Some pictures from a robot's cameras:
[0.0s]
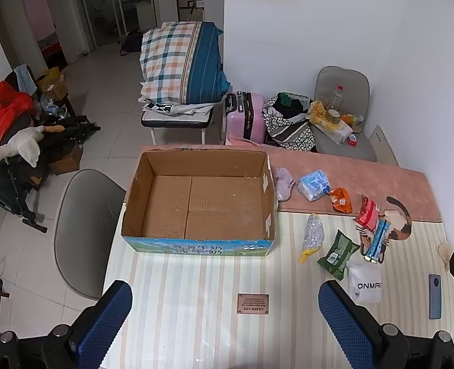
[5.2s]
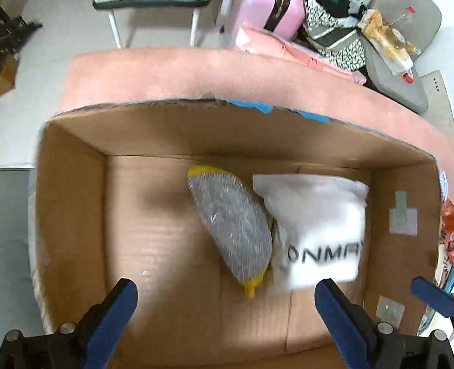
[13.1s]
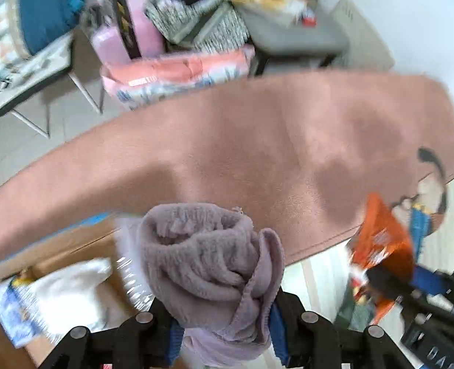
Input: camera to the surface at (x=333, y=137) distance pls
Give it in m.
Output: 0.284 m
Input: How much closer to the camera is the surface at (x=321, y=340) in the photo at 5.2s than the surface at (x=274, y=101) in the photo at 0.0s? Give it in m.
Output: 1.117 m
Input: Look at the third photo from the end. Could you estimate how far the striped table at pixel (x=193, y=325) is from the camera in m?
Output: 0.437 m
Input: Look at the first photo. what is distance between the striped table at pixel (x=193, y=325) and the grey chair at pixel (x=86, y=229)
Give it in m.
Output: 0.375 m
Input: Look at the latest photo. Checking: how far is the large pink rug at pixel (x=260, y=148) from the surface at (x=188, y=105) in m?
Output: 0.102 m
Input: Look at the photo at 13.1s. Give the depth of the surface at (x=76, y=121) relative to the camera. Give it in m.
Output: 0.956 m
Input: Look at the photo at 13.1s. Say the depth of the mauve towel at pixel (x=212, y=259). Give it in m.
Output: 0.077 m
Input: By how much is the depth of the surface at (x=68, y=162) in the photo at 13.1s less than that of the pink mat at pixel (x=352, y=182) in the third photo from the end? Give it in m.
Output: 0.447 m
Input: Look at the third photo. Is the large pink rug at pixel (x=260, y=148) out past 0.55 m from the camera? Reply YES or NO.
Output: NO
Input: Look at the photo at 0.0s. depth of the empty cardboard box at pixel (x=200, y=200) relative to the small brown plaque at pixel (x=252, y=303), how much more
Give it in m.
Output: 0.149 m
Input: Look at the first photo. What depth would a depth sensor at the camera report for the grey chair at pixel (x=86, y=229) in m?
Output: 0.517 m
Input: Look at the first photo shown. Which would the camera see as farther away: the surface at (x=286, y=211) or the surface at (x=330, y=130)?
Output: The surface at (x=330, y=130)
